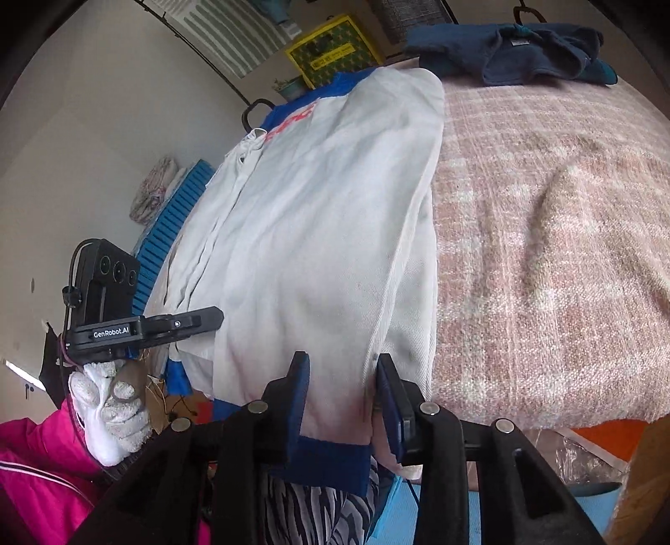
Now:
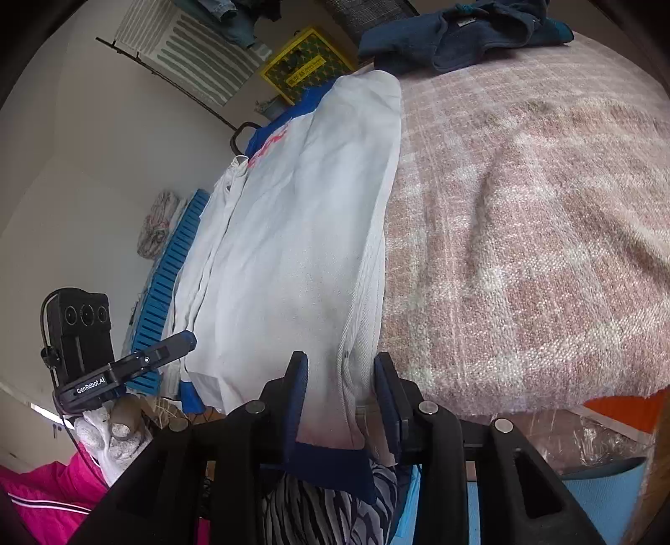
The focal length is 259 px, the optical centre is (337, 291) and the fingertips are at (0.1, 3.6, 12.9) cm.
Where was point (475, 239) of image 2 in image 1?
[531, 259]
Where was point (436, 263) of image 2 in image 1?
[494, 275]
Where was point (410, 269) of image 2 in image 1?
[464, 277]
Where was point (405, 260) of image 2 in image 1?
[459, 266]
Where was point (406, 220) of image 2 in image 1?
[458, 225]
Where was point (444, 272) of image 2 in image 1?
[502, 286]
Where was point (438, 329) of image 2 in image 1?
[495, 342]
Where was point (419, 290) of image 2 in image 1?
[475, 300]
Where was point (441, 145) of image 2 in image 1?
[493, 157]
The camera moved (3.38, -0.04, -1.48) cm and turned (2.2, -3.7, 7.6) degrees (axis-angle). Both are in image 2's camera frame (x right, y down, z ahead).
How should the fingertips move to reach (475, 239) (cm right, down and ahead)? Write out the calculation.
In image 1: (531, 259)
Lens distortion: too large to triangulate
Depth by eye ≈ 11.1 cm
Right of the camera ≈ 6.7 cm
Down from the camera ≈ -2.5 cm
From the fingertips = (right, down, depth) − fingertips = (6.7, -2.5, 11.1) − (0.1, 3.6, 12.9) = (6.6, -6.1, -1.8) cm
Between the fingers? no
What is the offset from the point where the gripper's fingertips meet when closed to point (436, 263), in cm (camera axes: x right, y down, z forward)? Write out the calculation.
In image 1: (494, 275)
Lens distortion: too large to triangulate
Depth by eye ≈ 12.2 cm
Right of the camera ≈ 5.0 cm
Down from the camera ≈ -1.4 cm
From the fingertips = (right, down, depth) − fingertips = (5.0, -1.4, 12.2) − (0.1, 3.6, 12.9) = (4.9, -5.0, -0.7) cm
Between the fingers? no
